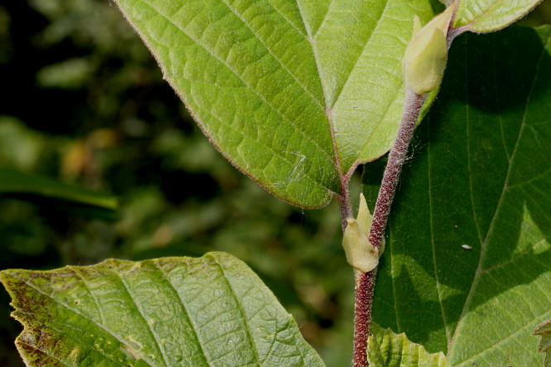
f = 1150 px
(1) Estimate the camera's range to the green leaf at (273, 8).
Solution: 22.0 cm
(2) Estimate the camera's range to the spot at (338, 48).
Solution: 22.2 cm
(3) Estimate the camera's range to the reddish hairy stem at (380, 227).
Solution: 20.4 cm
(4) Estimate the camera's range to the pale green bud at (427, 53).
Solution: 19.3 cm
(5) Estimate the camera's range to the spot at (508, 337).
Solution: 21.9 cm
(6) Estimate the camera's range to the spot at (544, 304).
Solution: 22.2 cm
